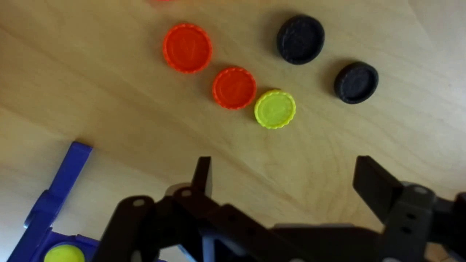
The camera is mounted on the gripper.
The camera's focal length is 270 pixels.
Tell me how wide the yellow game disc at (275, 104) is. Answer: 3.2 cm
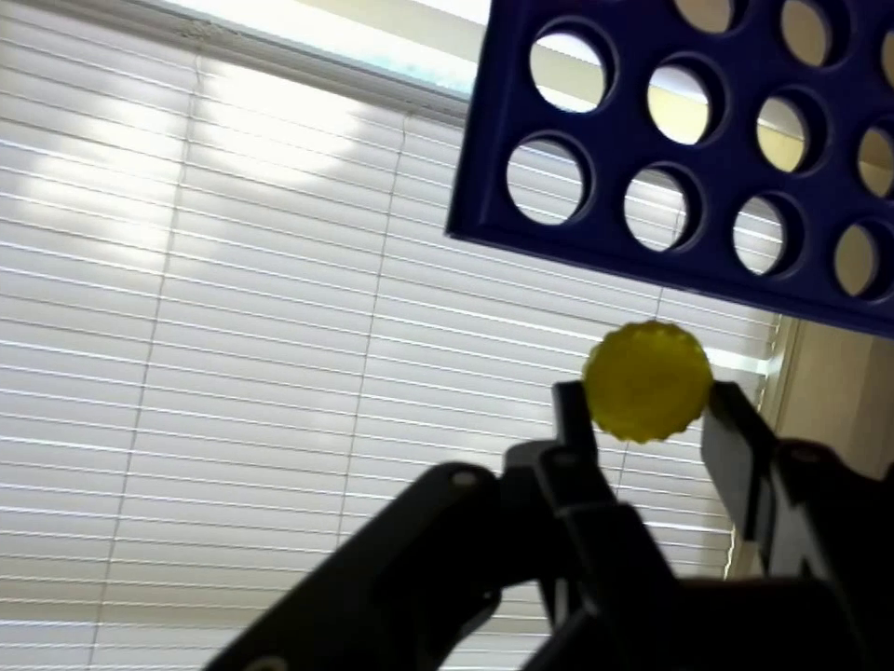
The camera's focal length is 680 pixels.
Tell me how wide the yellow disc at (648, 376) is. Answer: 2.9 cm
